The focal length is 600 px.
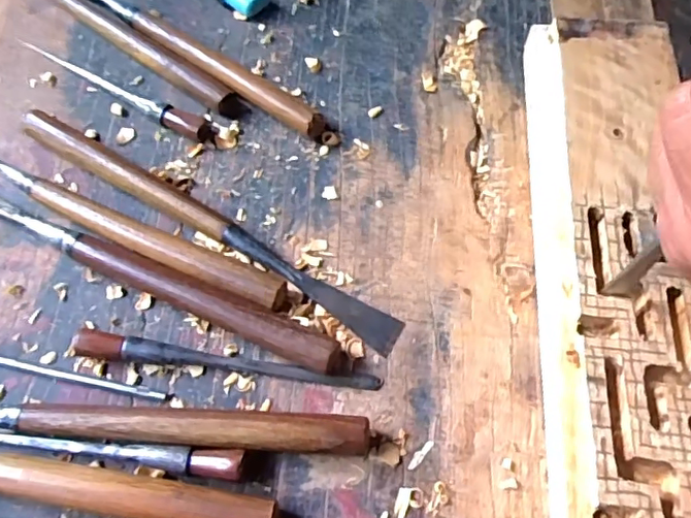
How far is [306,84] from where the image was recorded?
0.388m

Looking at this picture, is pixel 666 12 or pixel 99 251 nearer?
pixel 99 251

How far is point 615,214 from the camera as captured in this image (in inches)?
11.94

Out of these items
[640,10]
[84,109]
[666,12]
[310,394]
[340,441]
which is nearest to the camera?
[340,441]

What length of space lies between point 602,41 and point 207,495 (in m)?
0.333

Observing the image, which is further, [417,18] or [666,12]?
[666,12]

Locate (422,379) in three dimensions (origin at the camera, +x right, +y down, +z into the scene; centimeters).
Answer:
(3.8, 5.9, 29.6)

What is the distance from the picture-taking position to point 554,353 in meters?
0.284

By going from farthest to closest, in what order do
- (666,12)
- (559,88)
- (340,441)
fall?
1. (666,12)
2. (559,88)
3. (340,441)

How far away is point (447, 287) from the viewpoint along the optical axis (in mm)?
318

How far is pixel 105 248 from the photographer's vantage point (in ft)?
1.042

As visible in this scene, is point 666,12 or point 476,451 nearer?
point 476,451

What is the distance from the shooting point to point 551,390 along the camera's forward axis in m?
0.280

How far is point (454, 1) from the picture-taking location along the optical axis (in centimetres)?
42.1

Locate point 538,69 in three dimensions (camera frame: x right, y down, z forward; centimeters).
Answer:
(11.8, -11.5, 36.4)

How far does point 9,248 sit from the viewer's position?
33.5cm

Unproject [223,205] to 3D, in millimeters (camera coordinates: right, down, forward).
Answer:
(-71, -31, 346)

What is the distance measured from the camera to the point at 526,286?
1.041 ft

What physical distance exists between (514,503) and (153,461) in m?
0.165

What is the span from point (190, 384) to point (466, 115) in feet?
0.749

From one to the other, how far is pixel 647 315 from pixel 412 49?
0.227m

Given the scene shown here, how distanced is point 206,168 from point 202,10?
136mm

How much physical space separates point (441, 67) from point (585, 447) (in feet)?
0.822
